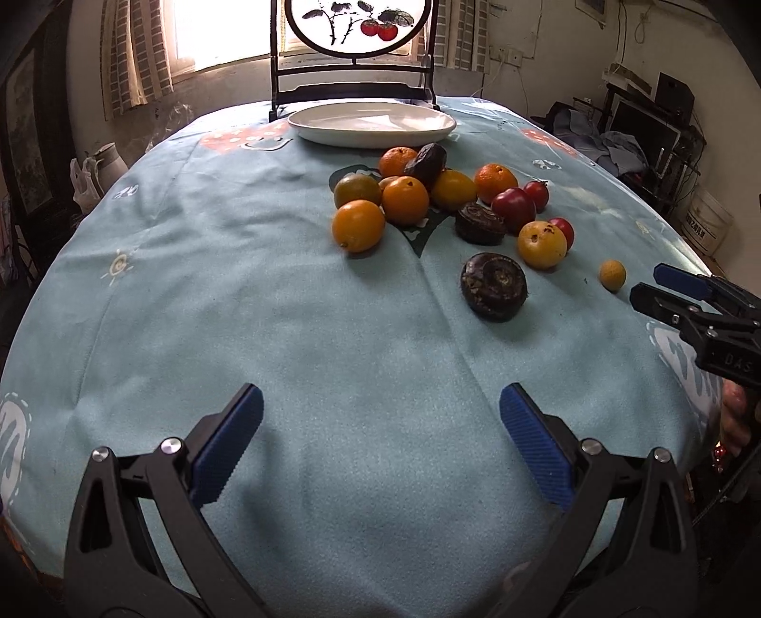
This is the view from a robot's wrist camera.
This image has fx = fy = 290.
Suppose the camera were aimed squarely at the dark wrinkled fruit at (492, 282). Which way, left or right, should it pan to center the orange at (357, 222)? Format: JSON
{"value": "left"}

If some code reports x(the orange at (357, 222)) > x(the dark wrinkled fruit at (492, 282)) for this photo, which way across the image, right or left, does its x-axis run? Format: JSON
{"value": "left"}

